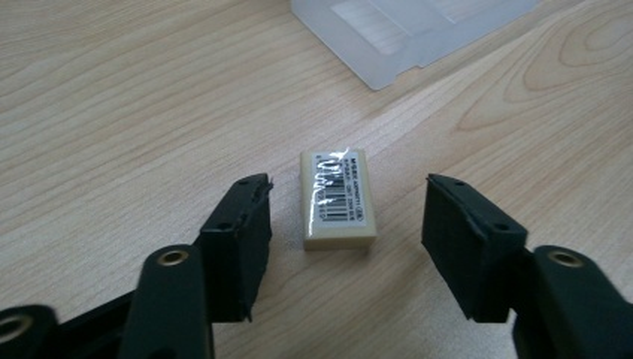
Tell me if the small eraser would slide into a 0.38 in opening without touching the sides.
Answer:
no
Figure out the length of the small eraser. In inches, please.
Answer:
1.3 in
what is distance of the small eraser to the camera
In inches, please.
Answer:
4.0 in
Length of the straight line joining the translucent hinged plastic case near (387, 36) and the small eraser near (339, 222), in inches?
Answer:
4.3 in
